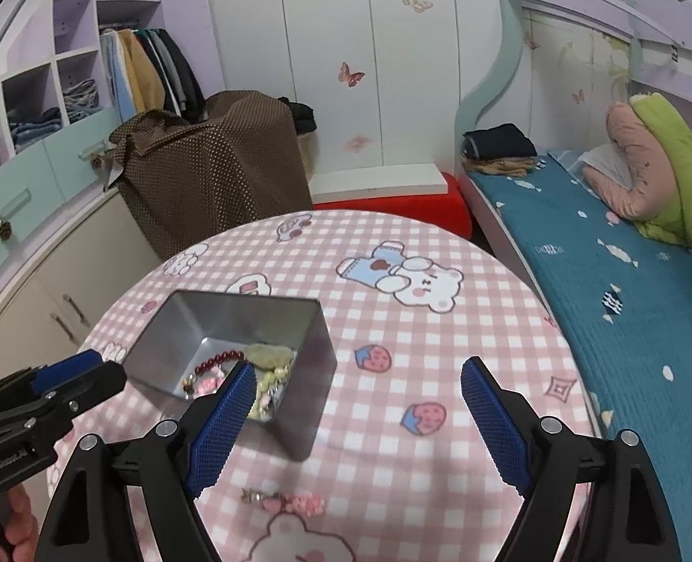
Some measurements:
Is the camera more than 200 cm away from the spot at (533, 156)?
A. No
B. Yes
A.

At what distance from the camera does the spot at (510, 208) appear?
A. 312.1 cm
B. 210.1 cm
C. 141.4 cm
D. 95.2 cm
D.

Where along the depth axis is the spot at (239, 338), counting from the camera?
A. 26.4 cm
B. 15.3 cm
A.

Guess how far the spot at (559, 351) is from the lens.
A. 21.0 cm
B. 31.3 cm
A.

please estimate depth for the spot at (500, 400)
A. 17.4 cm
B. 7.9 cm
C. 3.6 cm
B.

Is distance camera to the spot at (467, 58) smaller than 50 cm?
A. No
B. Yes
A.

